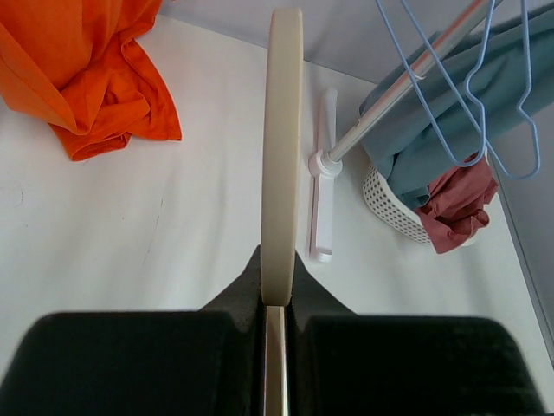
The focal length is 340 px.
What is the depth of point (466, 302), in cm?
65.6
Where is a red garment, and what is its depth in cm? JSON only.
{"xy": [453, 216], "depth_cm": 63.1}
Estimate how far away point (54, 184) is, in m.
0.444
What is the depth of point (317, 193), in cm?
59.7
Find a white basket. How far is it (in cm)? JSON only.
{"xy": [383, 203], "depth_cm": 59.2}
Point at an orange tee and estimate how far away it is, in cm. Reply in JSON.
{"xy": [75, 69], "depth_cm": 44.3}
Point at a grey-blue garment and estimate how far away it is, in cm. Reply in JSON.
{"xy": [402, 146], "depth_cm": 53.9}
